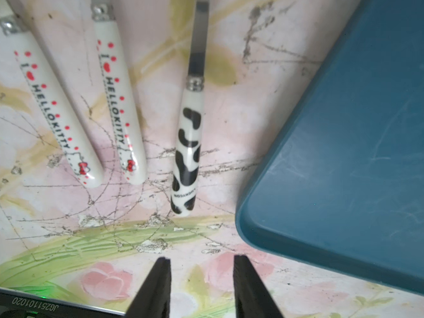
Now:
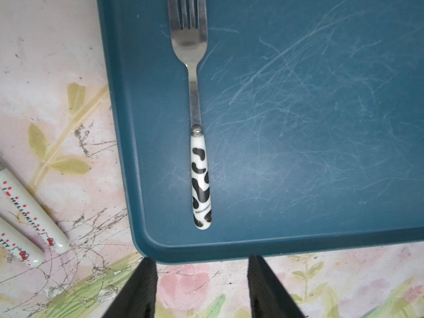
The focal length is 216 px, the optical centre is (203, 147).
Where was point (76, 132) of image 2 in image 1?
[255, 12]
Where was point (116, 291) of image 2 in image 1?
[162, 248]
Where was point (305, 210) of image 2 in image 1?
out of view
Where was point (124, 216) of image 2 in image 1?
[233, 169]
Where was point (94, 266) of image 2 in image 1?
[155, 212]
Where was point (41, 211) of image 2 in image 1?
[135, 117]
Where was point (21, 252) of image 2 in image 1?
[82, 162]
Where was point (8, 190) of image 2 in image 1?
[110, 61]
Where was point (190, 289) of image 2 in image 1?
hidden
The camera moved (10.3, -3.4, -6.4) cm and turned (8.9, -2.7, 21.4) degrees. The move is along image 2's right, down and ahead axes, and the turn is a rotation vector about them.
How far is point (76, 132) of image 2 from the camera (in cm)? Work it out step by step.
Match in image 1: (255, 12)
Lens distortion: small, but non-square pixels can throw off triangulation
Depth ≈ 16.2 cm
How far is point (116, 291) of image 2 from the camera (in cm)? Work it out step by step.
Match in image 1: (162, 248)
Lens distortion: small, but non-square pixels can throw off triangulation
Depth ≈ 23.0 cm
